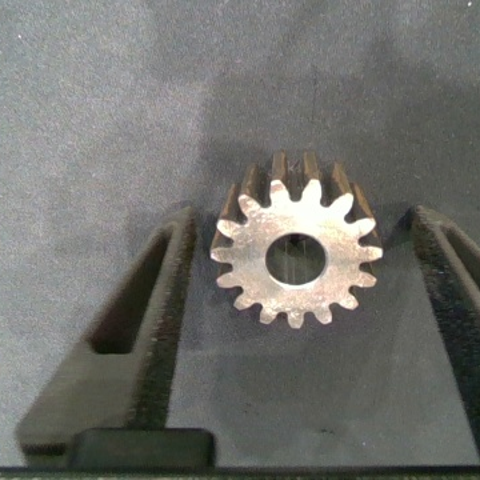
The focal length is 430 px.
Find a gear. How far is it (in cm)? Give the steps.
Location: (303, 280)
Endpoints: (253, 165), (331, 320)
Size in the image = sqrt((331 - 253)^2 + (320 - 165)^2) = 174 px
Real size: about 4.7 cm
Distance = focal length * real size / size in the image = 430 * 4.7 / 174 = 11.6 cm
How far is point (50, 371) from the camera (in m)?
0.163
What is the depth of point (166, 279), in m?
0.094
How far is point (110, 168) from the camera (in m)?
0.124
